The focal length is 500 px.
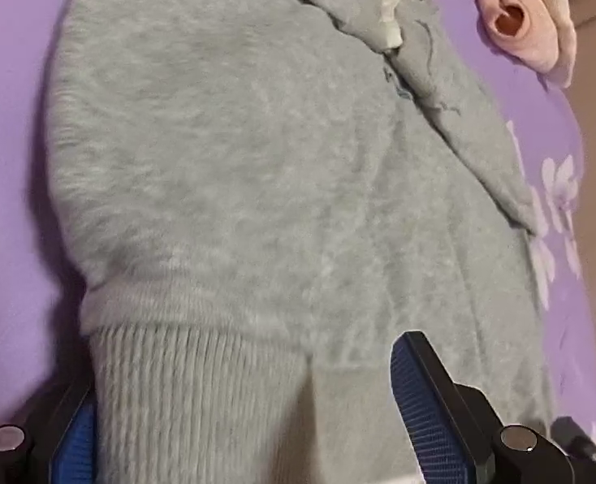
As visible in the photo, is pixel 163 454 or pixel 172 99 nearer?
pixel 163 454

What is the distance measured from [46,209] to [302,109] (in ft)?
0.38

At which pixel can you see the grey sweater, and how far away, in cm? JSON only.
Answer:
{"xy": [257, 160], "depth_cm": 16.1}

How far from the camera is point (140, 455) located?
90mm

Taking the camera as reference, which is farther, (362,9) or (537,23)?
(537,23)

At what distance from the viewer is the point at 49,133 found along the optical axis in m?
0.11

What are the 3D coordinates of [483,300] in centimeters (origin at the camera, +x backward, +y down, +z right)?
(-29.2, 3.7, 11.4)

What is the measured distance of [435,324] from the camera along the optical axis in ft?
0.73

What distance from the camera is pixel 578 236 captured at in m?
1.25

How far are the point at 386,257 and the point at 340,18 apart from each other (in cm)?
16.1

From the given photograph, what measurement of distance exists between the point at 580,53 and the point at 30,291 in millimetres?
1795

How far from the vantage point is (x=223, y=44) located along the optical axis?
0.18 metres

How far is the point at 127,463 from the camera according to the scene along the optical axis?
89 millimetres

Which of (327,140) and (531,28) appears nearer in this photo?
(327,140)

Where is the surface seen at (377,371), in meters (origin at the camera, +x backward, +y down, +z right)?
(-0.174, 0.046, 0.029)

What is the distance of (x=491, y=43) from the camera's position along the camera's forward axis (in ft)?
1.99

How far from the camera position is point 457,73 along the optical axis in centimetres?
44.8

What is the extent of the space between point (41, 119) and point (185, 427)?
0.09m
